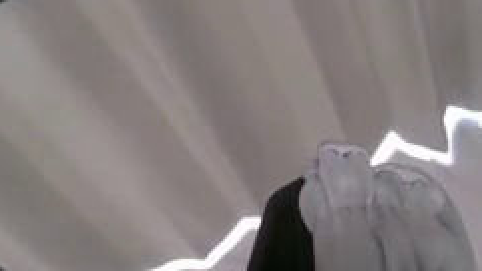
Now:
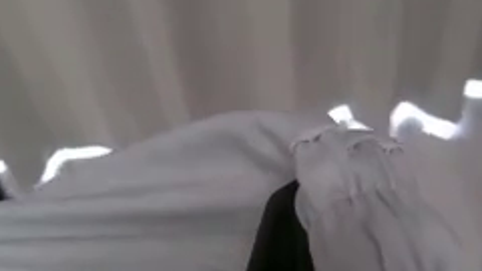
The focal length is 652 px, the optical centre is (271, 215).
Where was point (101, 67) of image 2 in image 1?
[159, 185]
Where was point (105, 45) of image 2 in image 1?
[157, 165]
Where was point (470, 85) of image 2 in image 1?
out of view
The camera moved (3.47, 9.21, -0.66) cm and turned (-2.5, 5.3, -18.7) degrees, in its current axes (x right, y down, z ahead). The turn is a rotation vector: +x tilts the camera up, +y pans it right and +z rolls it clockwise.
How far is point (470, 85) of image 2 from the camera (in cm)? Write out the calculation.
Same point in image 1: out of view, so can't triangulate
Depth: about 152.8 cm
